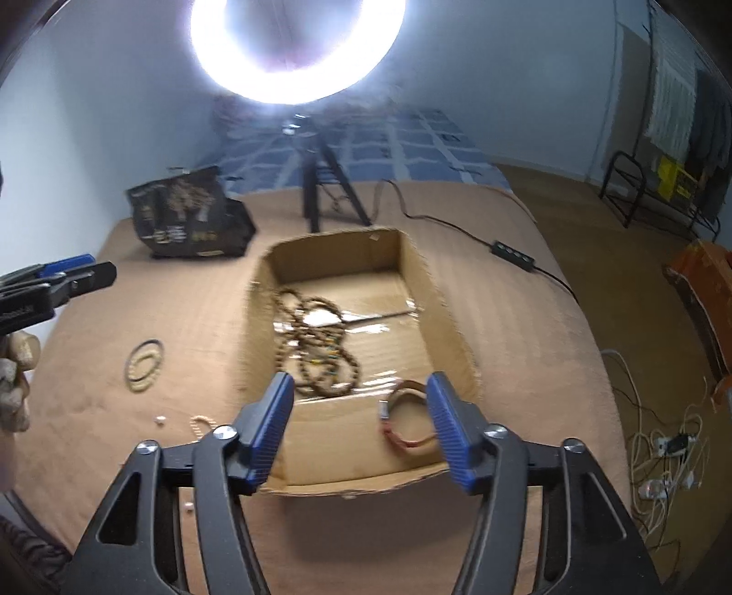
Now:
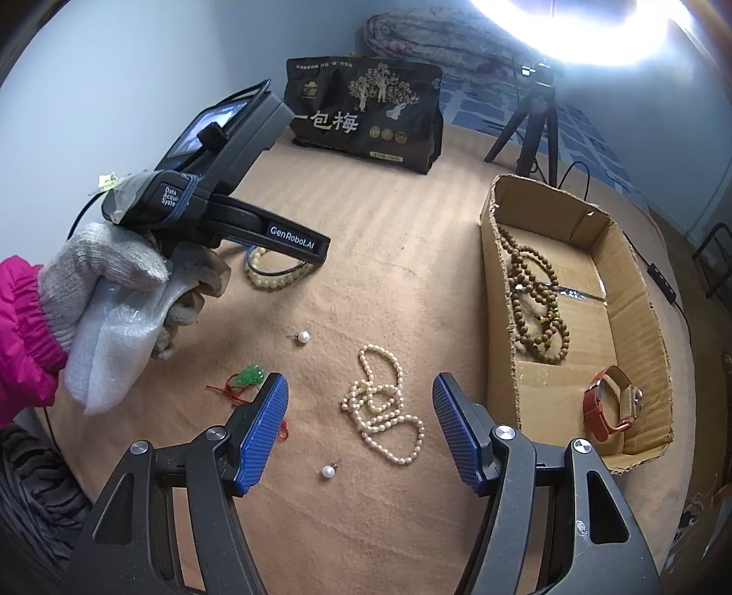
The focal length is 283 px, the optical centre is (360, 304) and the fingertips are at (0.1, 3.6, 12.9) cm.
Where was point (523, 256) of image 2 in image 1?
[309, 307]
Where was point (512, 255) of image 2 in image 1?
[290, 313]
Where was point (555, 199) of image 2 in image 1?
[331, 242]
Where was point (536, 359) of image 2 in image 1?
[321, 396]
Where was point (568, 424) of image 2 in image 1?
[366, 446]
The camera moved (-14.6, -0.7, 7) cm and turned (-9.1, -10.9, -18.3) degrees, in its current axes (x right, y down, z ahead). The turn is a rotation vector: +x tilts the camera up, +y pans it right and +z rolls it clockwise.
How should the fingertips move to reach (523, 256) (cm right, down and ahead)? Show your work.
Match in image 1: (309, 307)
Lens distortion: too large to triangulate
Depth by eye ≈ 23.9 cm
Right of the camera ≈ 15.9 cm
Down from the camera ≈ -4.6 cm
From the fingertips = (right, down, depth) − fingertips = (15.9, -4.6, 23.9) − (0.1, 3.6, 12.9) = (15.8, -8.2, 11.0) cm
Between the fingers? no
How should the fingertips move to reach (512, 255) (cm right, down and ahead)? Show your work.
Match in image 1: (290, 313)
Lens distortion: too large to triangulate
Depth by eye ≈ 22.2 cm
Right of the camera ≈ 13.5 cm
Down from the camera ≈ -4.3 cm
From the fingertips = (right, down, depth) − fingertips = (13.5, -4.3, 22.2) − (0.1, 3.6, 12.9) = (13.4, -7.9, 9.3) cm
Between the fingers? no
